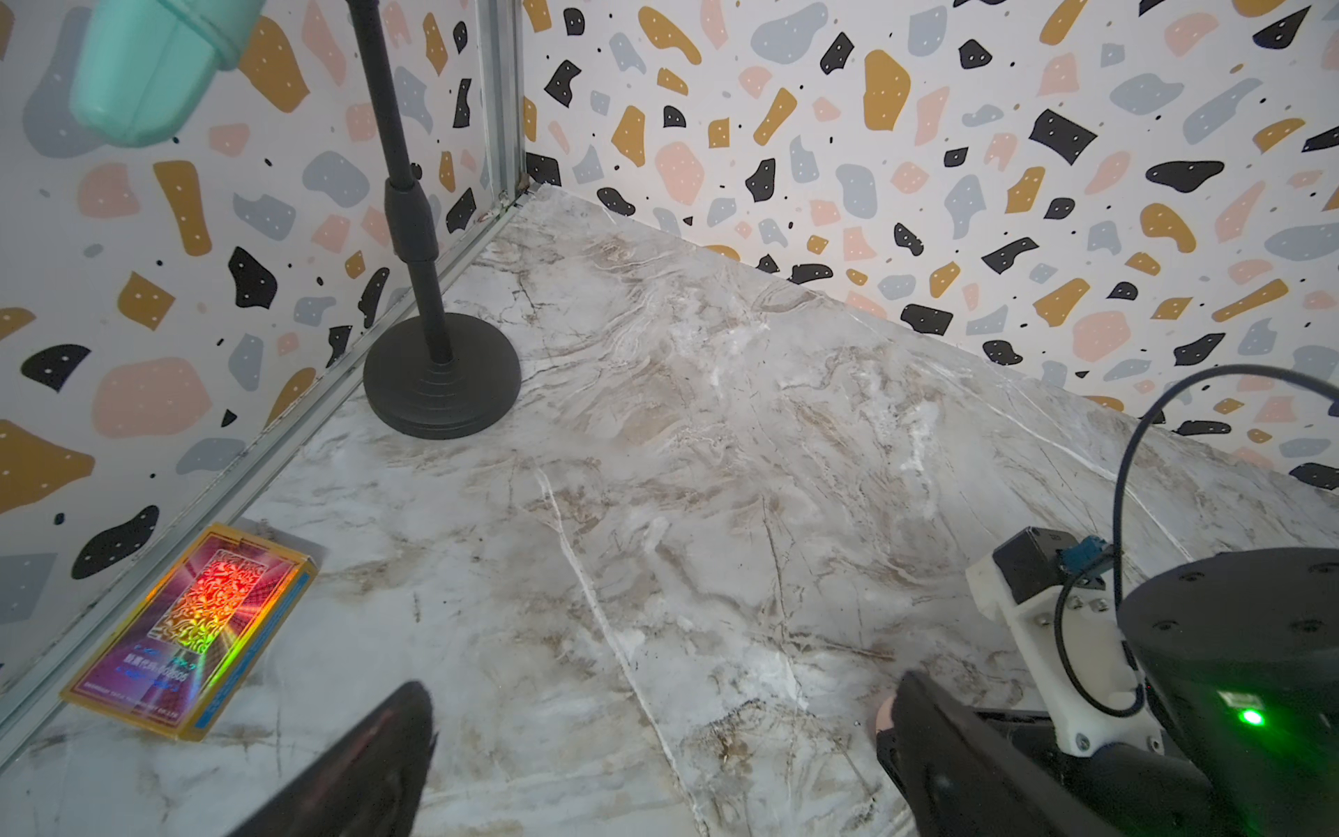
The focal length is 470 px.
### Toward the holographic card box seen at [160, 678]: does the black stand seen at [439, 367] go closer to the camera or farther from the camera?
closer

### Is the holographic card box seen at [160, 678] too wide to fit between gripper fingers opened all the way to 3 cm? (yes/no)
yes

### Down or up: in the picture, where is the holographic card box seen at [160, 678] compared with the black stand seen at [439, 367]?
down

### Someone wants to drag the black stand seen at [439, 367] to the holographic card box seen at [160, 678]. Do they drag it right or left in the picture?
left

